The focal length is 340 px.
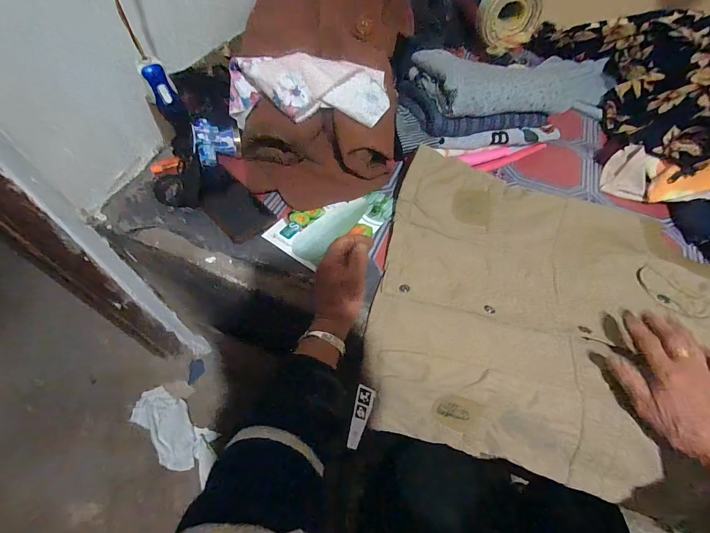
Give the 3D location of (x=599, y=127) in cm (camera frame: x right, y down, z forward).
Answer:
(54.7, -31.1, 76.1)

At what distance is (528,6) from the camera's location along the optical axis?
0.800 meters

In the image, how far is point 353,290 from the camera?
1.294 ft

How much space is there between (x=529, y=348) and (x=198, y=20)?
77.6 cm

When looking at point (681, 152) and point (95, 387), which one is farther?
point (95, 387)

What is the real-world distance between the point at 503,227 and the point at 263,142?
15.84 inches

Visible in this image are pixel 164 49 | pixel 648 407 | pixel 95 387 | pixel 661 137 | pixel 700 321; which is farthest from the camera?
pixel 95 387

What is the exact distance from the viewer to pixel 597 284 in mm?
493

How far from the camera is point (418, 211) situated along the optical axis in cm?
53.5

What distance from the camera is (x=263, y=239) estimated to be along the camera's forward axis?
50.1cm

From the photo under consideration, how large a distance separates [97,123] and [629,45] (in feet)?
3.731

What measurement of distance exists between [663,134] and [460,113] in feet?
1.423

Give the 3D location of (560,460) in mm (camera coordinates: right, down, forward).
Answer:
(245, 232, 406)

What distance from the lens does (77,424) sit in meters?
0.880

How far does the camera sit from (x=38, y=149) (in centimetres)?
42.8

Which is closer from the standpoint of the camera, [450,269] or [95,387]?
[450,269]

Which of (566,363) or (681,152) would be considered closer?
(566,363)

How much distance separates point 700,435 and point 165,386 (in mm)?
1059

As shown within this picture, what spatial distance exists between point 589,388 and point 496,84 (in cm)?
49.8

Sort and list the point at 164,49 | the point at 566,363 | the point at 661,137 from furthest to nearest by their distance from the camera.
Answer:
1. the point at 661,137
2. the point at 164,49
3. the point at 566,363

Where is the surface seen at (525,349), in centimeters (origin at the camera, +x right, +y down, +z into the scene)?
(21.3, 10.4, 42.4)

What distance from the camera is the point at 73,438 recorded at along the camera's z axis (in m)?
0.870

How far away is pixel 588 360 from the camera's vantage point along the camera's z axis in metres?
0.424
